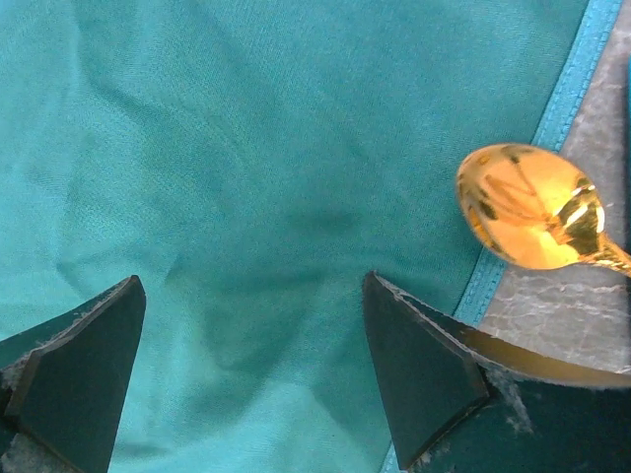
required lateral move for the gold spoon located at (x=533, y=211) = Right.
the cloth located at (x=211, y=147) lateral offset from jaws = Left: 0.016 metres.
forward distance from the gripper tips along the gripper's pointing direction to the cloth = 0.049 metres.
